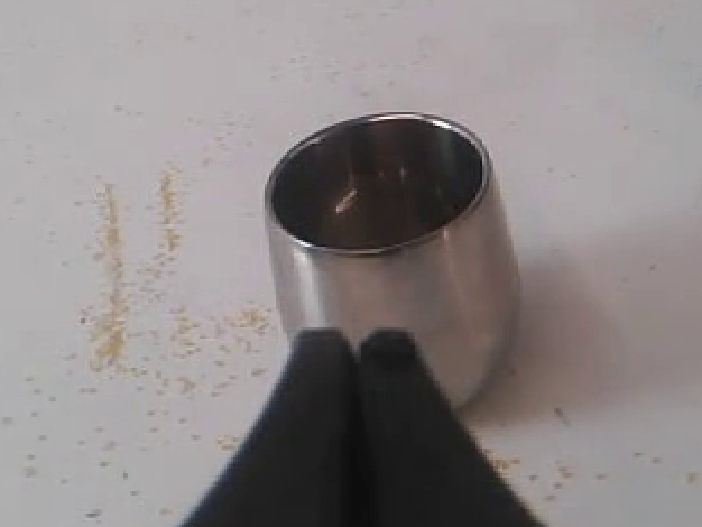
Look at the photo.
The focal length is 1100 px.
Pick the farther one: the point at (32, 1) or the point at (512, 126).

The point at (32, 1).

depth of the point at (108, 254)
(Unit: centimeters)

43.4 cm.

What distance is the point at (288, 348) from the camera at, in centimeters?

37.3 cm.

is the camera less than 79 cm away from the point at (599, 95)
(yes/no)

Yes.

